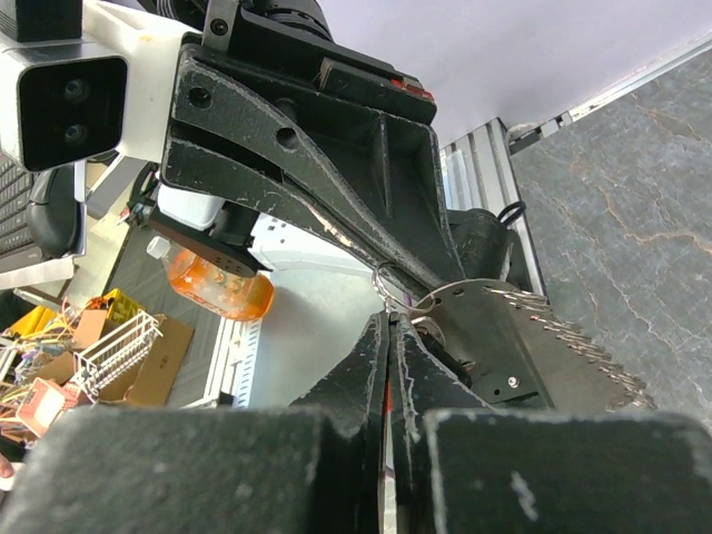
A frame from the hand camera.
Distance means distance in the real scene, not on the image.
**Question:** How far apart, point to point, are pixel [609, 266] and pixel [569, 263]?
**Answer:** 4.2 cm

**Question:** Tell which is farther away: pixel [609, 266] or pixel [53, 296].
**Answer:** pixel [53, 296]

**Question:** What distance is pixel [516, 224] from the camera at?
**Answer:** 55.7 cm

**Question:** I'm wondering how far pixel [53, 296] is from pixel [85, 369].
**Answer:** 211.9 cm

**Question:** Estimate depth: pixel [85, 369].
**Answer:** 246.9 cm

